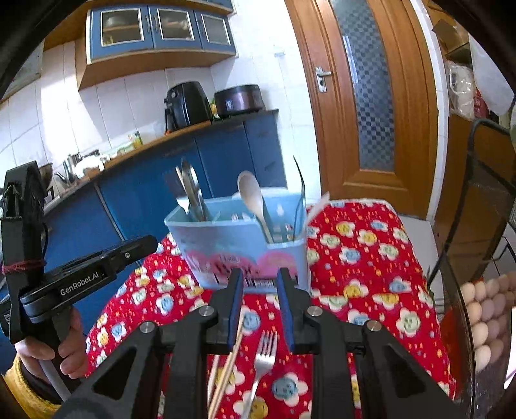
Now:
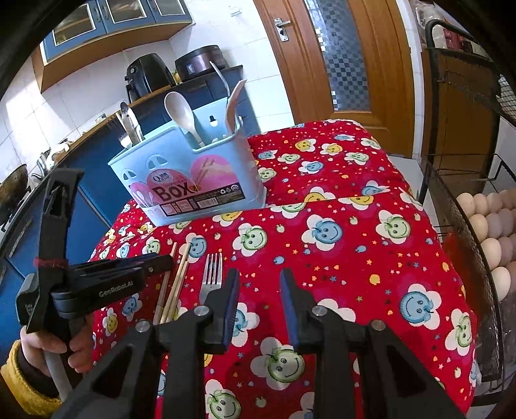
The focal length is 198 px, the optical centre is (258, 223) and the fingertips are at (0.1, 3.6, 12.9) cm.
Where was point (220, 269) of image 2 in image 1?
[274, 346]
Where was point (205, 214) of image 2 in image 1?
[259, 291]
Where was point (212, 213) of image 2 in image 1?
[266, 292]
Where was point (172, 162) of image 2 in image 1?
[242, 249]
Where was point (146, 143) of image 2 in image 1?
[219, 226]
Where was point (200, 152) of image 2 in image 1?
[273, 249]
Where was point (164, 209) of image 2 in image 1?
[218, 277]
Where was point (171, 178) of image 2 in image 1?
[237, 261]
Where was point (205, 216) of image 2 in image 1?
[258, 292]
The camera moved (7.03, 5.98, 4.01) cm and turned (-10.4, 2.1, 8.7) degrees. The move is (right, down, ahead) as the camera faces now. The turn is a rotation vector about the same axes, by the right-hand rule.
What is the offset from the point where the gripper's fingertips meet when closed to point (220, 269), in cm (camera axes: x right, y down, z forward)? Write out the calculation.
Match in image 1: (274, 346)
Lens distortion: too large to triangulate
Depth by eye ≈ 19.5 cm
Right of the camera ≈ -3.9 cm
Down from the camera ≈ 4.6 cm
Offset = (right, down, depth) − fingertips = (-3.9, 4.6, 19.5) − (0.1, 3.6, 12.9) = (-4.0, 1.0, 6.6) cm
Between the fingers? no
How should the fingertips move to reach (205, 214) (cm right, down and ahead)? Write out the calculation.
Match in image 1: (259, 291)
Lens distortion: small
Corrected for the turn = (259, 291) rotated by (10.4, -2.1, -8.7) degrees = (259, 253)
Shift in x = 259 − 205 = 54 px
Pixels from centre = 259 − 258 = 1 px
Depth = (focal length × move right − pixels from centre × move ahead) ÷ shift = (198 × 7.03 − 1 × 4.01) ÷ 54 = (1391.94 − 4.01) ÷ 54 = 1387.93 ÷ 54 = 25.7 cm
Right of the camera ≈ -7.0 cm
Down from the camera ≈ -1.3 cm
Offset = (right, down, depth) − fingertips = (-7.0, -1.3, 25.7) − (0.1, 3.6, 12.9) = (-7.1, -4.9, 12.8) cm
Between the fingers? no
